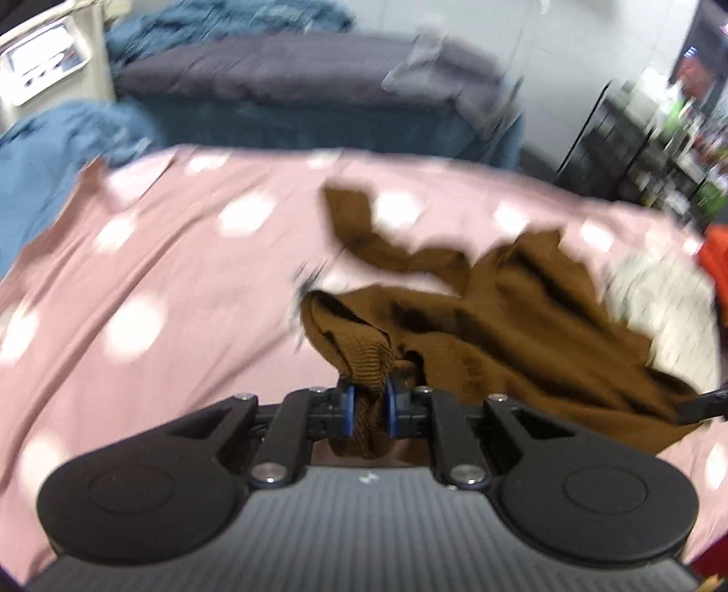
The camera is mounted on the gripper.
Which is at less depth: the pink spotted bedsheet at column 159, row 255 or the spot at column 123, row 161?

The pink spotted bedsheet at column 159, row 255, by the look of it.

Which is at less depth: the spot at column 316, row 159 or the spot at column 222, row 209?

The spot at column 222, row 209, by the look of it.

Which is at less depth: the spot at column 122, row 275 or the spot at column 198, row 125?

The spot at column 122, row 275, by the look of it.

